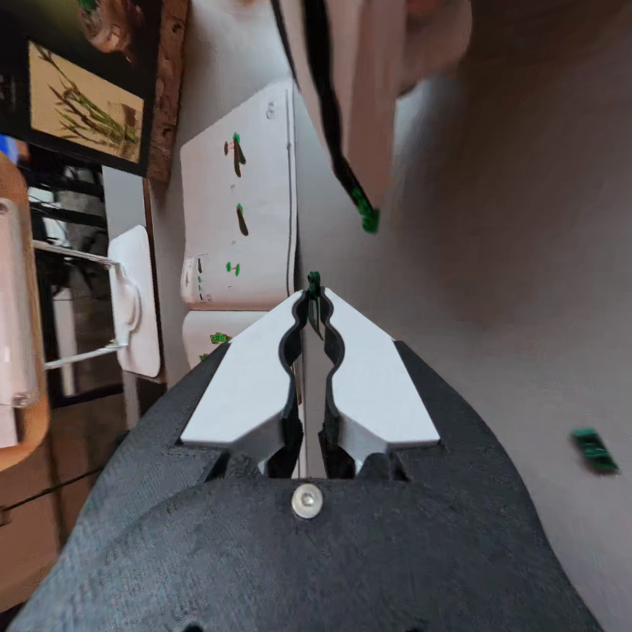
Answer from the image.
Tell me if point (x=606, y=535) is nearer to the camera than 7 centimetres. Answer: No.
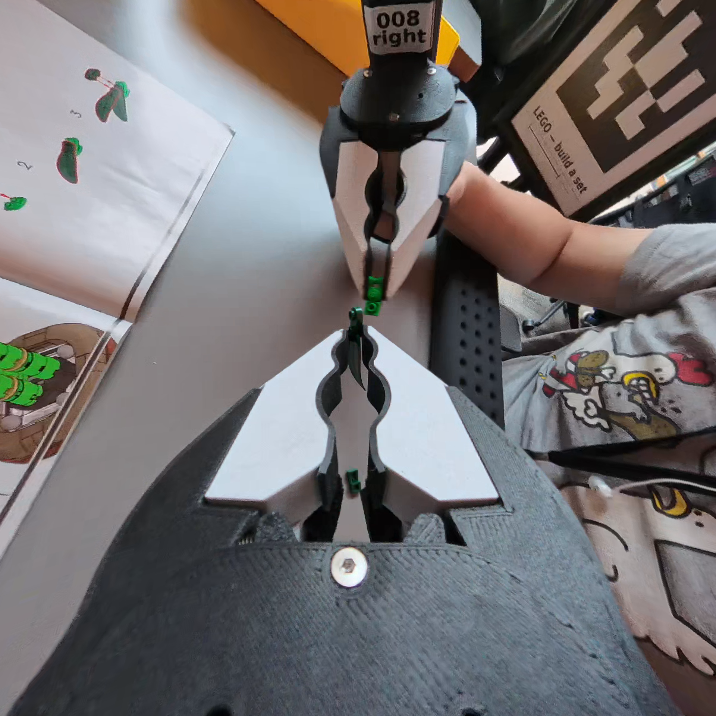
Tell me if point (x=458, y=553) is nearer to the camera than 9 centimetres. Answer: Yes.
